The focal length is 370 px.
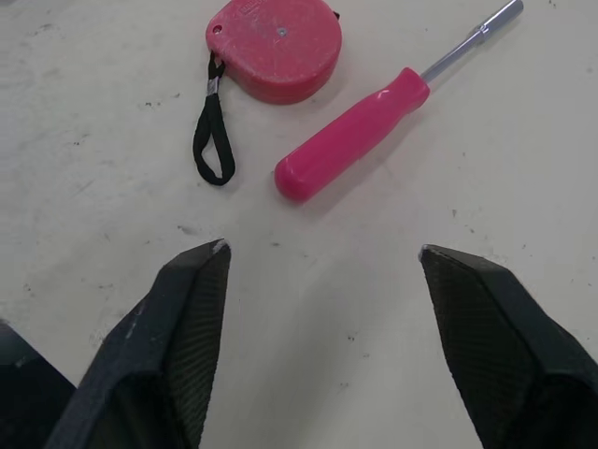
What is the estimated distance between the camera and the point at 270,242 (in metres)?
0.160

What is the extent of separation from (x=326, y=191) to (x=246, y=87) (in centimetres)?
6.2

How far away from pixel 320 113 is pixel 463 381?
134mm

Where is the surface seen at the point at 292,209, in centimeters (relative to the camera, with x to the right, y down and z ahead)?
(-0.3, -0.8, 16.4)

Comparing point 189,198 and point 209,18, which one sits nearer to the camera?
point 189,198

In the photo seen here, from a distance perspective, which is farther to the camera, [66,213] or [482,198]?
[482,198]

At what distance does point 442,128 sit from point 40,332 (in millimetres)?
200

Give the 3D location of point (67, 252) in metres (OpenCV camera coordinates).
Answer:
(-0.097, 0.010, 0.151)

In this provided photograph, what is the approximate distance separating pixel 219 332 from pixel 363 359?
7.8 centimetres

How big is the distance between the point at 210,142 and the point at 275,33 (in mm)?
59

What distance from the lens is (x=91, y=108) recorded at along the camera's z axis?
0.165 m

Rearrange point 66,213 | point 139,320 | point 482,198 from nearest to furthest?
point 139,320 < point 66,213 < point 482,198

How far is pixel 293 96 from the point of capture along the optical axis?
172mm

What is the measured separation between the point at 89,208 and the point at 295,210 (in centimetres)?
8.9

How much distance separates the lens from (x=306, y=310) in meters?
0.154

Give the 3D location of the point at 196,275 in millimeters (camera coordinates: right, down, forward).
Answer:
(-21, 9, 73)

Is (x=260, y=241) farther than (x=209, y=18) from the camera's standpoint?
No

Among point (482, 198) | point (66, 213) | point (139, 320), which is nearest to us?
point (139, 320)

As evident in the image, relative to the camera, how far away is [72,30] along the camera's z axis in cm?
17.3

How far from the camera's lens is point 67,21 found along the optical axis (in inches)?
6.83

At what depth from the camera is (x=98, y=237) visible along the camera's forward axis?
0.503ft

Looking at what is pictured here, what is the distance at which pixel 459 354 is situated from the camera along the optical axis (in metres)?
0.082

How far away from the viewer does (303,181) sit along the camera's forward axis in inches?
5.94
